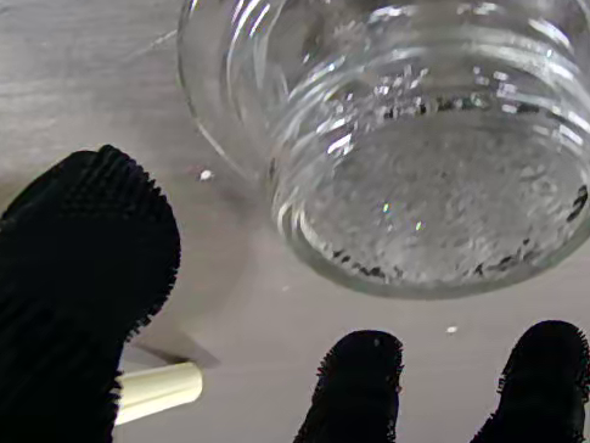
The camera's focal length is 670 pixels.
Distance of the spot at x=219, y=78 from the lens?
14 cm
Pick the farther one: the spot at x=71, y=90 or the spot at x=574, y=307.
The spot at x=574, y=307
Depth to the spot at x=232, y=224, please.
21 cm
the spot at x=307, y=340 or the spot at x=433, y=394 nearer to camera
The spot at x=307, y=340
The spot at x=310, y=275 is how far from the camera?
23 cm
